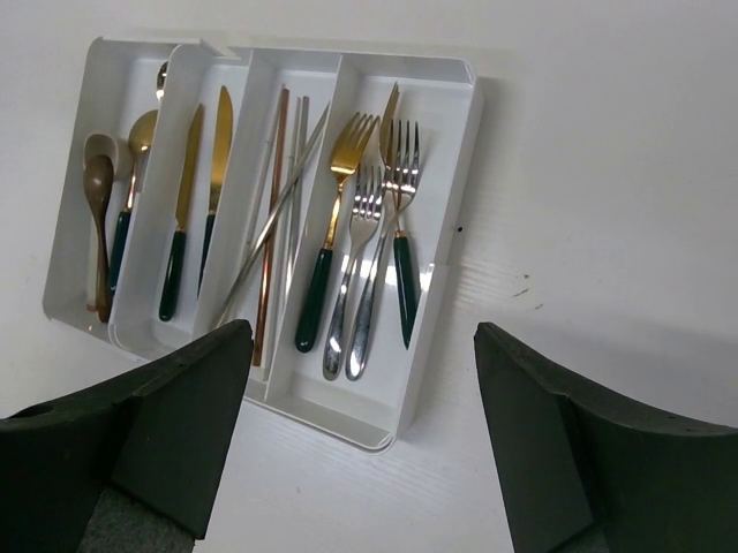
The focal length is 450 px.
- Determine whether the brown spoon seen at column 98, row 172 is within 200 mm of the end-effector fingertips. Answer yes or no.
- No
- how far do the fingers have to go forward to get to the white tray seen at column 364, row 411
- 58 mm
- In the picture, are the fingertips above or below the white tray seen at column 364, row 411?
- Above
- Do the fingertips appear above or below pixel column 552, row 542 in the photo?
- Above
